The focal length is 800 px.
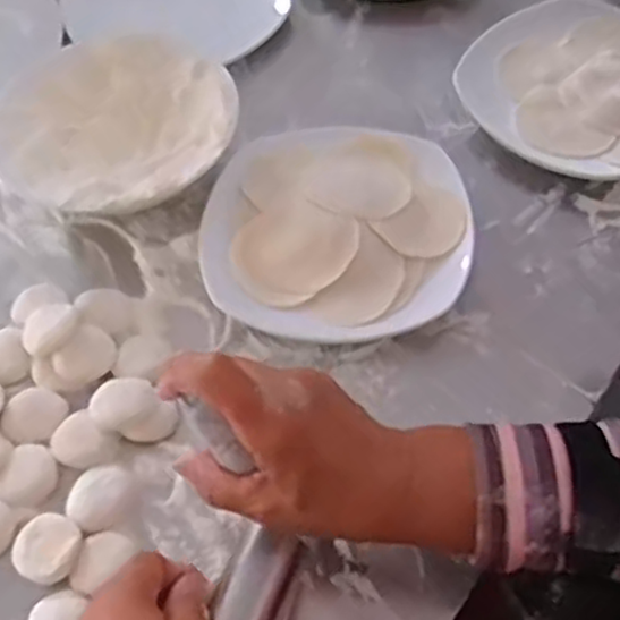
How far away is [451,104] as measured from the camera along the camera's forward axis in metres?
0.623

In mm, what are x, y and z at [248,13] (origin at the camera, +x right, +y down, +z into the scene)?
(-55, -269, 713)

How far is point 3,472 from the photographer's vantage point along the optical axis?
0.475 metres

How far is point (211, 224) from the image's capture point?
21.60 inches

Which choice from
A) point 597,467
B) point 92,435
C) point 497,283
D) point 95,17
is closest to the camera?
point 597,467

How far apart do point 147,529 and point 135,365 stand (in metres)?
0.104

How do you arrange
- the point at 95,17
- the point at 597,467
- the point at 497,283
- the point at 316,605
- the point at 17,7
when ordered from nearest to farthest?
the point at 597,467 → the point at 316,605 → the point at 497,283 → the point at 17,7 → the point at 95,17

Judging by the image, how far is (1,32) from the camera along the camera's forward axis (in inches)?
25.30

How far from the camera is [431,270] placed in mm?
524

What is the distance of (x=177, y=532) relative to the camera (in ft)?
1.491

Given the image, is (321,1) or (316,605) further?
(321,1)

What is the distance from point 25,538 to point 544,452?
0.924ft

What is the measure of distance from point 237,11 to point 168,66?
14.9 centimetres

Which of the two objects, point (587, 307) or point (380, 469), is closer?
point (380, 469)

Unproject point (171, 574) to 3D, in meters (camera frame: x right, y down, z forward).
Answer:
(-0.068, 0.131, 0.405)

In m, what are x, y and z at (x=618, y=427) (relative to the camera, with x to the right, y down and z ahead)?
(0.149, 0.057, 0.383)

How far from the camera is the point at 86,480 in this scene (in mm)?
468

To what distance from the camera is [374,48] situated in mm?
668

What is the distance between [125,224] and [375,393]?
0.735 feet

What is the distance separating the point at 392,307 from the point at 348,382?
5.5cm

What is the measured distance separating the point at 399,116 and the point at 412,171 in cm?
8.4

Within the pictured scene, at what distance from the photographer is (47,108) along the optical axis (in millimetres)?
593

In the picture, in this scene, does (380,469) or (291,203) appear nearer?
(380,469)
